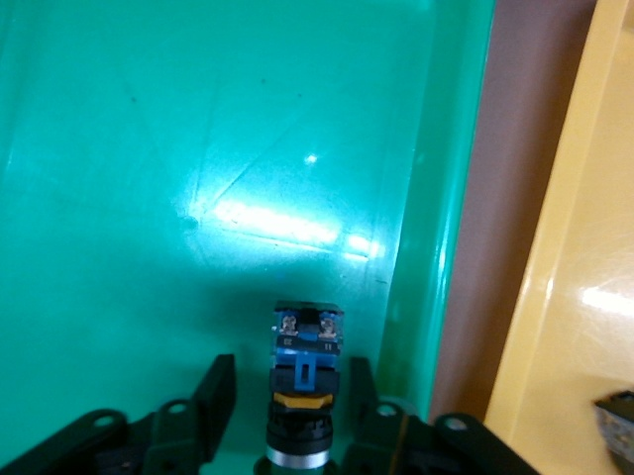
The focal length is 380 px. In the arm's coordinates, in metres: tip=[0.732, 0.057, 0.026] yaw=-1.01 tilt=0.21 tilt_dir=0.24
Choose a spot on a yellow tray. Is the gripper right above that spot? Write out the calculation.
Yellow tray: pixel (569, 353)
Spot straight below the gripper: (294, 378)
Gap right in the image: about 0.146 m
Gap up in the image: about 0.001 m
Image right, in the arm's axes = (cos(yaw), sin(yaw)) = (cos(-1.01), sin(-1.01)) = (0.532, -0.847)
Image up, in the arm's axes = (-sin(yaw), cos(yaw)) = (0.847, 0.532)
Move = gap right * image right + gap up * image up = 0.146 * (0.532, -0.847) + 0.001 * (0.847, 0.532) = (0.079, -0.123) m
Goal = tip + move = (0.732, 0.057) + (0.079, -0.123) = (0.811, -0.066) m
Length of the move = sqrt(0.079^2 + (-0.123)^2) = 0.146 m
Lined up (within 0.02 m)? 0.146 >= 0.02, so no
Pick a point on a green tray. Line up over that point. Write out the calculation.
Green tray: pixel (214, 158)
Spot straight below the gripper: (294, 378)
Gap right in the image: about -0.039 m
Gap up in the image: about 0.103 m
Image right, in the arm's axes = (cos(yaw), sin(yaw)) = (cos(-1.01), sin(-1.01)) = (0.532, -0.847)
Image up, in the arm's axes = (-sin(yaw), cos(yaw)) = (0.847, 0.532)
Move = gap right * image right + gap up * image up = -0.039 * (0.532, -0.847) + 0.103 * (0.847, 0.532) = (0.066, 0.088) m
Goal = tip + move = (0.732, 0.057) + (0.066, 0.088) = (0.798, 0.145) m
Length of the move = sqrt(0.066^2 + 0.088^2) = 0.110 m
Already lined up (within 0.02 m)? 0.110 >= 0.02, so no
